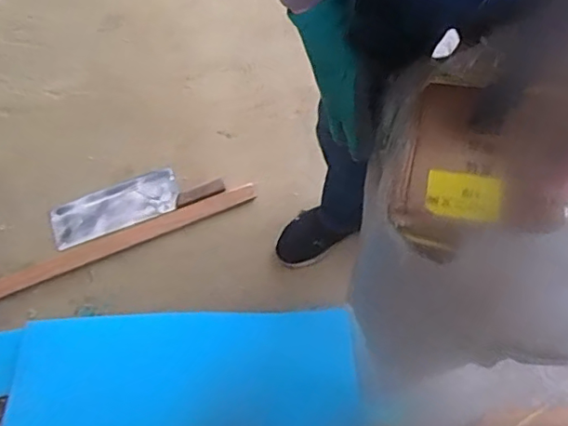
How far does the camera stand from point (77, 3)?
139.0 cm

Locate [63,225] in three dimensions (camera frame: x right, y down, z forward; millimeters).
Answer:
(-503, 26, 1256)

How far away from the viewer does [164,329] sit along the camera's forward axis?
3.836ft

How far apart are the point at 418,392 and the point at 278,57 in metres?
0.823

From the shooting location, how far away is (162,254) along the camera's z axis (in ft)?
4.057

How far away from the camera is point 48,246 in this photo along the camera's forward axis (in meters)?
1.283

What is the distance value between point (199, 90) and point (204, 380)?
0.665m

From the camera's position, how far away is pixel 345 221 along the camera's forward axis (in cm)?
119.0

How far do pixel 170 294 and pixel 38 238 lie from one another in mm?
351

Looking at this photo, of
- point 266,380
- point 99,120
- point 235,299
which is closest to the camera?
point 266,380

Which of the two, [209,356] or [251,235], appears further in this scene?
[251,235]

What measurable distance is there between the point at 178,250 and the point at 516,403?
0.795 meters

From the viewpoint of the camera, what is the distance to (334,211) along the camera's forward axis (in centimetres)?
120.3

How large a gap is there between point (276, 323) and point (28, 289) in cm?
54.8

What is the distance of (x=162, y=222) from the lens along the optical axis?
1.253 metres

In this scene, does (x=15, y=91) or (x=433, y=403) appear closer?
(x=433, y=403)

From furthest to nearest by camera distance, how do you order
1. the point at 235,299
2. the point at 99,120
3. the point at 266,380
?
1. the point at 99,120
2. the point at 235,299
3. the point at 266,380

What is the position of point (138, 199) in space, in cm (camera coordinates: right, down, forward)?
(-33.8, -3.4, 126.5)

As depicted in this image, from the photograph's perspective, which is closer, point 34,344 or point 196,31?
point 34,344

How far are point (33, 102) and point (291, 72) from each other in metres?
0.629

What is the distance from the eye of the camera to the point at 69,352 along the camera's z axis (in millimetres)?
1160

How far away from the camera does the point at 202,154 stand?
128.4 centimetres

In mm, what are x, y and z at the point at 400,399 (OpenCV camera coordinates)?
(230, 364, 1066)
